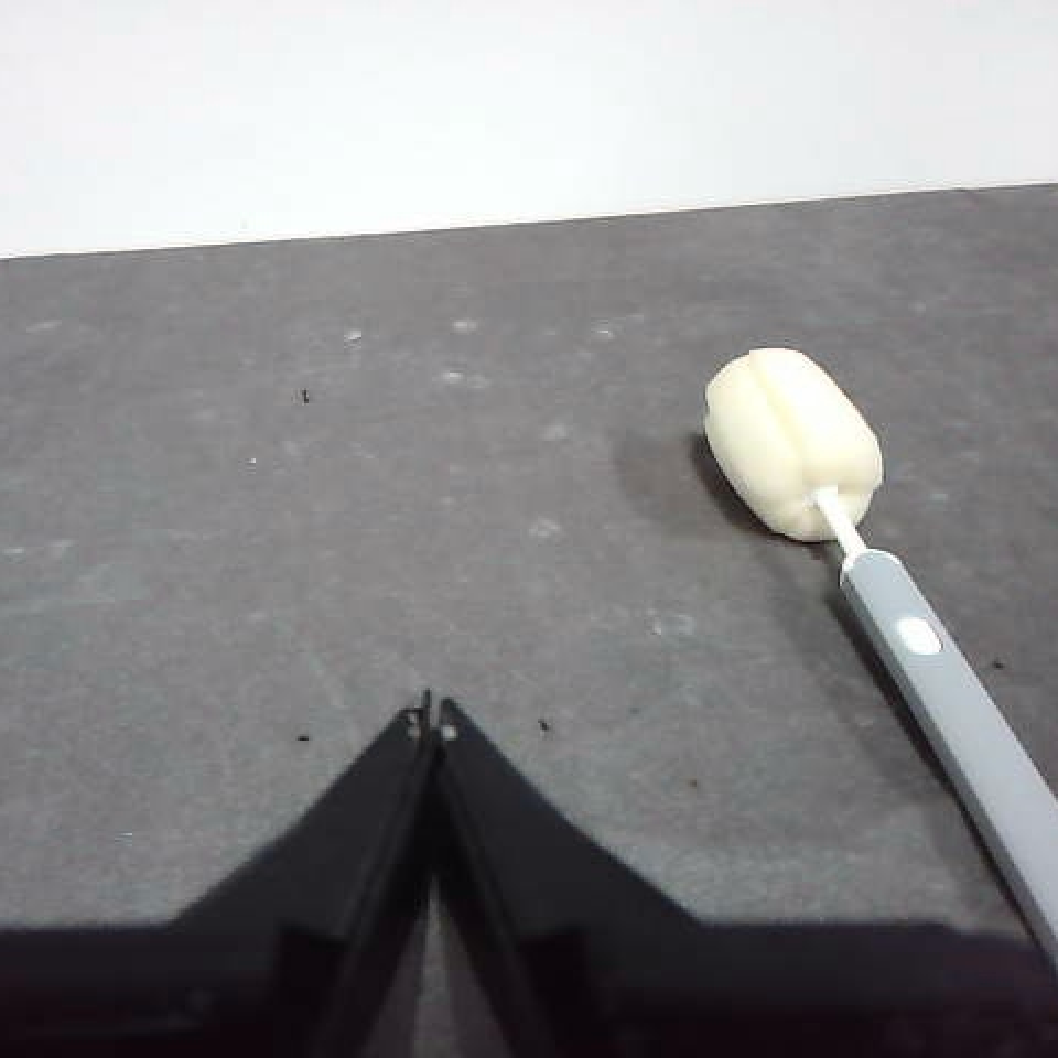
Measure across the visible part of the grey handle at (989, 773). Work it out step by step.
True size ≈ 2.0 cm
Opposite edges: (957, 793), (1025, 752)
Apparent size = √((1025 − 957)² + (793 − 752)²) = 79 px
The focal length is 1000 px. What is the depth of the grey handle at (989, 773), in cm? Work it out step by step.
Depth = focal length × true size / apparent size = 1000 × 2.0 / 79 = 25.3 cm
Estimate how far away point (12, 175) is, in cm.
69.0
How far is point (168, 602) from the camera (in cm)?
36.2
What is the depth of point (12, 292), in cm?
65.9
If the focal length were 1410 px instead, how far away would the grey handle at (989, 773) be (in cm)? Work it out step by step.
Depth = focal length × true size / apparent size = 1410 × 2.0 / 79 = 35.7 cm
